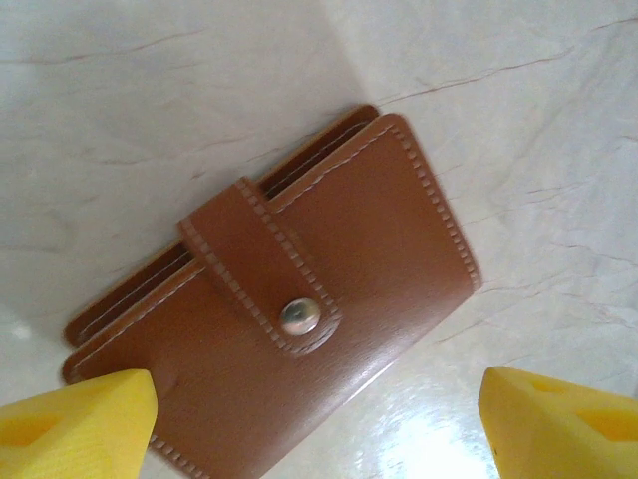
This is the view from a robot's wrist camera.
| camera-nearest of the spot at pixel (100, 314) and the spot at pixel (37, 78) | spot at pixel (37, 78) |
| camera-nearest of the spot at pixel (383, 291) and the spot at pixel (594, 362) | spot at pixel (383, 291) |
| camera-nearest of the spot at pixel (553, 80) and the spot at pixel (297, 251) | spot at pixel (297, 251) |
